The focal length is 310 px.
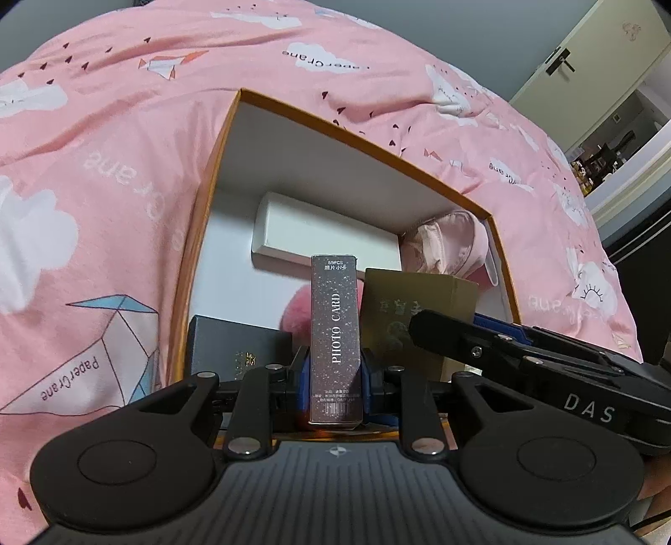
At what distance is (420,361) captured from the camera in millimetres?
160

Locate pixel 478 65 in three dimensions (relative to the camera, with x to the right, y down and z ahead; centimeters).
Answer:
(93.1, -140.6, 154.6)

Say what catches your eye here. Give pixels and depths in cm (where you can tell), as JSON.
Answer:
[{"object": "gold box", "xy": [415, 310]}, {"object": "orange-rimmed container", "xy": [357, 138], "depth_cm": 22.9}, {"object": "black box", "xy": [235, 344], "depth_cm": 19.9}, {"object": "pink fluffy ball", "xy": [298, 306], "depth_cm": 24.2}, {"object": "glittery box marked PHOTO CARD", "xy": [334, 336], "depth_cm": 14.0}]

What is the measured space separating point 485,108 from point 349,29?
1.828 feet

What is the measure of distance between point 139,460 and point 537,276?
0.409 m

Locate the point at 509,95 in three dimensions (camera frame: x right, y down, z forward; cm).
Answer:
(121.8, -129.8, 167.7)

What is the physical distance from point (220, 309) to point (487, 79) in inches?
88.18

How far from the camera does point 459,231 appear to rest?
0.291 m

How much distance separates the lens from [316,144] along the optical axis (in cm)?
23.3

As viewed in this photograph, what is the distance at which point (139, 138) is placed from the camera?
0.201 meters

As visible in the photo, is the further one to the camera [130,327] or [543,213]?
[543,213]

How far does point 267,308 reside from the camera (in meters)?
0.267

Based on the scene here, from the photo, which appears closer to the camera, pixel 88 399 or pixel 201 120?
pixel 88 399

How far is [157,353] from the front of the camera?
0.178 meters

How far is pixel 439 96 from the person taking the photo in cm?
63.7

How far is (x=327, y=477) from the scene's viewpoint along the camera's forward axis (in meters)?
0.051

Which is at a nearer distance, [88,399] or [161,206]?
[88,399]

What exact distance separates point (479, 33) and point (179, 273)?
2167mm
